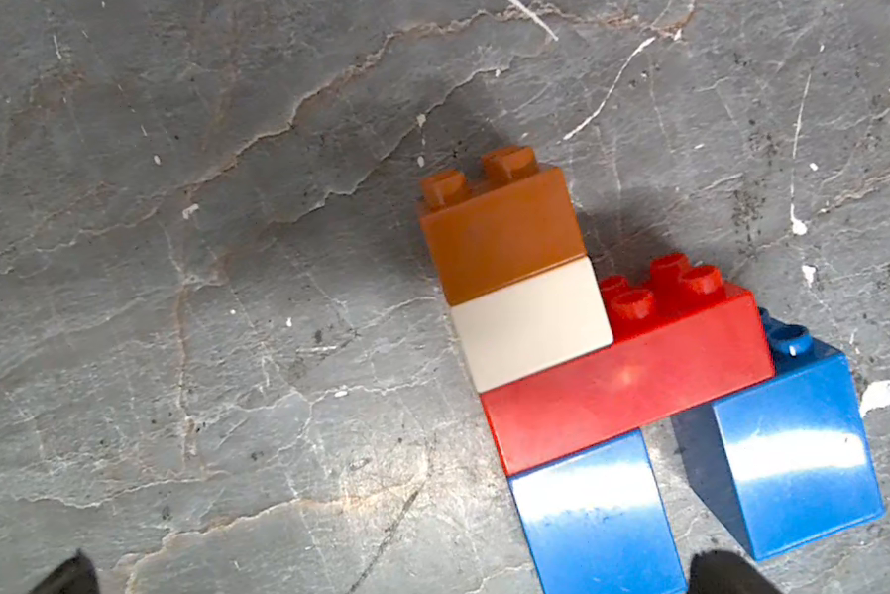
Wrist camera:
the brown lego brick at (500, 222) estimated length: 1.2 in
